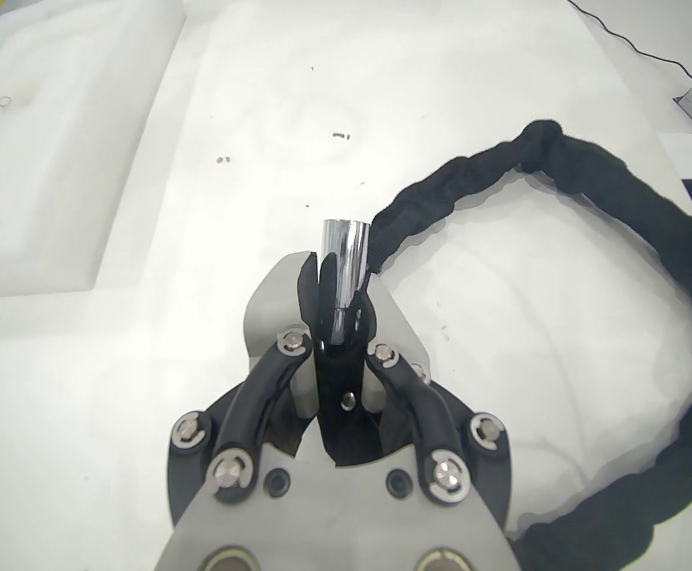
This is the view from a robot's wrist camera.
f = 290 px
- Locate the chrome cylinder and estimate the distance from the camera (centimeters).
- [346, 255], 12 cm
